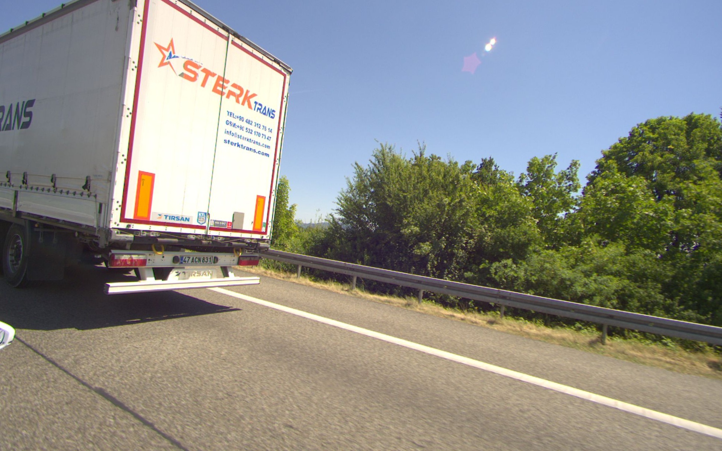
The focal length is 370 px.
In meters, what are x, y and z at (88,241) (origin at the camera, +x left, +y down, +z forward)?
(3.75, 0.07, 5.07)

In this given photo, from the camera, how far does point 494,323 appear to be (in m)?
8.32

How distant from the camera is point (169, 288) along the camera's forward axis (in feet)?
23.2

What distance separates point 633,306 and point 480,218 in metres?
5.23

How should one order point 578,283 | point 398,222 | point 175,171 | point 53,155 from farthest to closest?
point 398,222 > point 578,283 > point 53,155 > point 175,171

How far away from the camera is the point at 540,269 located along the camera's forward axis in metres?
11.2

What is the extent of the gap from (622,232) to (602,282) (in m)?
4.17

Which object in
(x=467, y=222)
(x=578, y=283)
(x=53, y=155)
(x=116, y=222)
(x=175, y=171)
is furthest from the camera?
(x=467, y=222)

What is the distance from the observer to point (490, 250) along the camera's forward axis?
11326 millimetres

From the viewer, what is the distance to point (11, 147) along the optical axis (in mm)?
5784

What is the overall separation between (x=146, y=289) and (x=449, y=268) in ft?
27.4

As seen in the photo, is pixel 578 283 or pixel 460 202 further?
pixel 460 202

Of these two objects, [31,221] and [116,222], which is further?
[31,221]

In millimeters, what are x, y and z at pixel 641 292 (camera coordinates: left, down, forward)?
(-7272, 1445, 9688)

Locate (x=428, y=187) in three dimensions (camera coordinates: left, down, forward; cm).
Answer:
(-231, -160, 1293)

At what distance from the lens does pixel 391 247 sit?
13.0 metres

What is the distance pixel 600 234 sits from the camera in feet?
42.0

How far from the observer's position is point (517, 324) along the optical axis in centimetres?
839

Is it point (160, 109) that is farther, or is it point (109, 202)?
point (109, 202)

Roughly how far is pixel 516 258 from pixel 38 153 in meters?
10.9

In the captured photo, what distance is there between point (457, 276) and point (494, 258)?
4.20 ft

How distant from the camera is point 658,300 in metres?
9.46

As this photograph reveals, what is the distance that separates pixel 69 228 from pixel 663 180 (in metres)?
38.3
